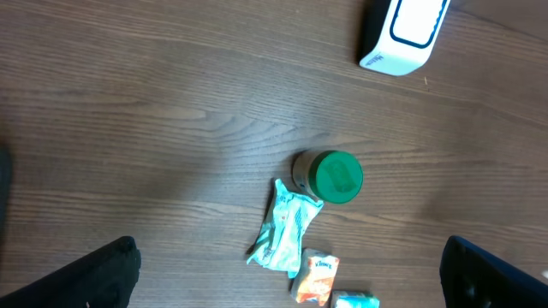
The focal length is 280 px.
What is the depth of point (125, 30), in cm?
34.6
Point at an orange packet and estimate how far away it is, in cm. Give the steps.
Pixel: (312, 283)
Endpoints: (298, 273), (332, 284)
Size in pixels = √((332 - 298)² + (284 - 273)²) = 36 px
Real size ≈ 5.3 cm
Distance from the camera = focal length · real size / size in pixels = 280 · 5.3 / 36 = 41.2 cm
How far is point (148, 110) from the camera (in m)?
0.356
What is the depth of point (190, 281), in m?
0.377
